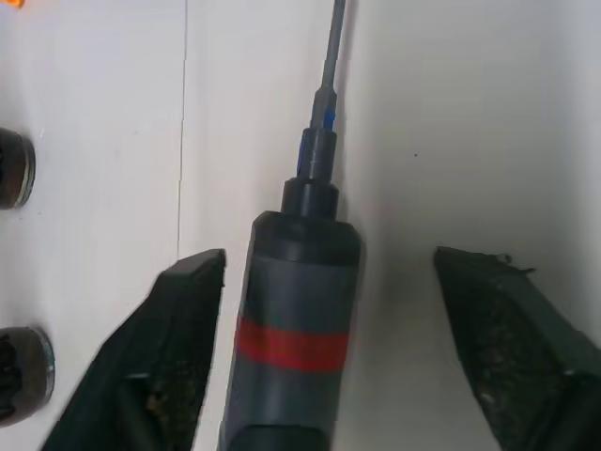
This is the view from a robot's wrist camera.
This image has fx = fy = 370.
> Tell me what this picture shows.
A dark, screwdriver-like tool with a red band and a thin shaft lies on a pale surface between two black fingers, with two dark round objects at the left edge.
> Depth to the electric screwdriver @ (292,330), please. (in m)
0.090 m
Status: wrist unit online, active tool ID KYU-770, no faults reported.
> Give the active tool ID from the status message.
KYU-770
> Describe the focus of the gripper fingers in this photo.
Blurry, out of focus
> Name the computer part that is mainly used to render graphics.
The GPU (graphics card)
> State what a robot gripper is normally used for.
Grasping and holding objects
